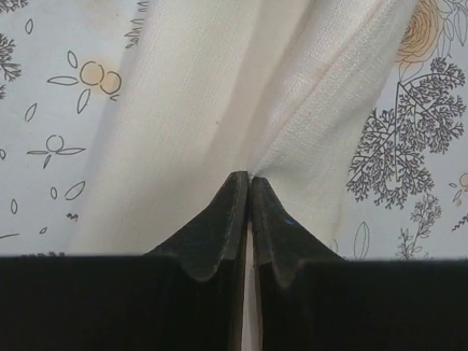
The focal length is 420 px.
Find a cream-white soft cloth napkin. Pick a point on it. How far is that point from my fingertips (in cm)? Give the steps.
Where the fingertips would meet: at (249, 186), depth ≈ 14.9 cm
Cream-white soft cloth napkin: at (263, 64), depth ≈ 17.4 cm
Forward = object depth − fingertip depth = 17.4 − 14.9 = 2.5 cm
Right of the fingertips ≈ 0.6 cm
Down from the fingertips ≈ -4.7 cm
Straight-line distance = √(forward² + right² + down²) = √(2.5² + 0.6² + (-4.7)²) = 5.4 cm
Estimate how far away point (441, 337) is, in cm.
3.0
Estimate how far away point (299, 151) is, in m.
0.147
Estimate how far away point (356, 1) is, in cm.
14.1
